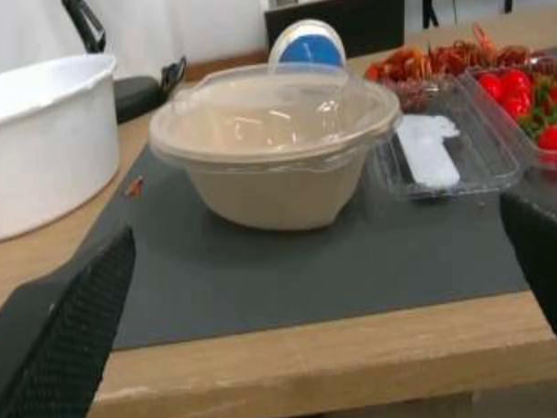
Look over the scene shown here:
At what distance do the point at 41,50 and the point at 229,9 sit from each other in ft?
1.207

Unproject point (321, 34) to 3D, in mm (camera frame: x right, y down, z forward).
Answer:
(46, -140, 467)

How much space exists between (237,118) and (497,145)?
0.667ft

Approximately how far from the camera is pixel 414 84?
464mm

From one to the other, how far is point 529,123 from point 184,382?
31.4 cm

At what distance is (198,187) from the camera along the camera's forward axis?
328 millimetres

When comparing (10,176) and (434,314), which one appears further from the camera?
(10,176)

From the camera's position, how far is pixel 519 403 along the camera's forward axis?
1.158 metres

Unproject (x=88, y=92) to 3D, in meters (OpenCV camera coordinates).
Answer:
(-0.182, -0.083, 0.415)

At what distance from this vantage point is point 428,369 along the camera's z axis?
0.726ft

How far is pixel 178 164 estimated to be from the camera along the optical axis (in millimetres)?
301

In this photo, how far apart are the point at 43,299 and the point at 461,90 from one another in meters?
0.419

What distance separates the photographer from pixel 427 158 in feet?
1.168

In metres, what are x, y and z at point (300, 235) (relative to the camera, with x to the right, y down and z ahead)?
(0.016, 0.015, 0.326)

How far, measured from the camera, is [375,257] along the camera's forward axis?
0.291m

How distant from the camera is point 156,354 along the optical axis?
258mm

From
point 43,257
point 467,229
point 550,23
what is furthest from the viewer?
point 550,23

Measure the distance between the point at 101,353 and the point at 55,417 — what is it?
0.020m

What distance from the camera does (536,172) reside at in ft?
1.041

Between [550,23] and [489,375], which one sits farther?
[550,23]

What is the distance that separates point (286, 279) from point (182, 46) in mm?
584

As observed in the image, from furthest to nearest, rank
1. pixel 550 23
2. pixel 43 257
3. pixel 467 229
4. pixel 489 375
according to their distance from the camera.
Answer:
pixel 550 23
pixel 43 257
pixel 467 229
pixel 489 375
